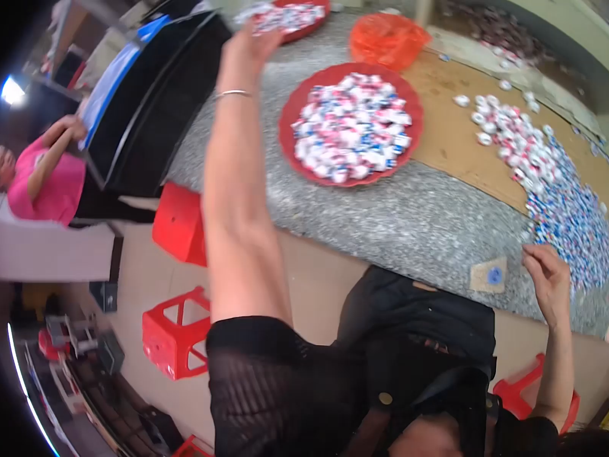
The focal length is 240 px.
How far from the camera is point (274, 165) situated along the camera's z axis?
0.437 metres

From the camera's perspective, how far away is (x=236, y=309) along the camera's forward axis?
0.598 ft

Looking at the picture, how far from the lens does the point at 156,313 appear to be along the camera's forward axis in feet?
3.000

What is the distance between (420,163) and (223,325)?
1.224 feet

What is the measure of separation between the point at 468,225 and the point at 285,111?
380 millimetres

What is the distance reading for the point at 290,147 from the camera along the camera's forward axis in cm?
38.6

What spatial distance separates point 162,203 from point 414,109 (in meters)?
0.972

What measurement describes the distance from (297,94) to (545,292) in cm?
51.6

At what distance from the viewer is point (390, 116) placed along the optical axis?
1.113ft

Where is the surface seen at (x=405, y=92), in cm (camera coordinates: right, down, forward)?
(16.9, -24.0, 33.1)

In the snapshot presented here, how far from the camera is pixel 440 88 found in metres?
0.339

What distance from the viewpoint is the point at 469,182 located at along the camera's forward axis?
317mm

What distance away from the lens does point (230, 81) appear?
0.247 m

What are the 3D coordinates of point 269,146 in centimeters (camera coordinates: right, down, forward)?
(-7.2, -16.0, 43.8)

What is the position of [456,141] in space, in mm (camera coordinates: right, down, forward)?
(263, -156, 328)

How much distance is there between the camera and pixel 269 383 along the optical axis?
147 millimetres

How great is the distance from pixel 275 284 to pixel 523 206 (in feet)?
1.372
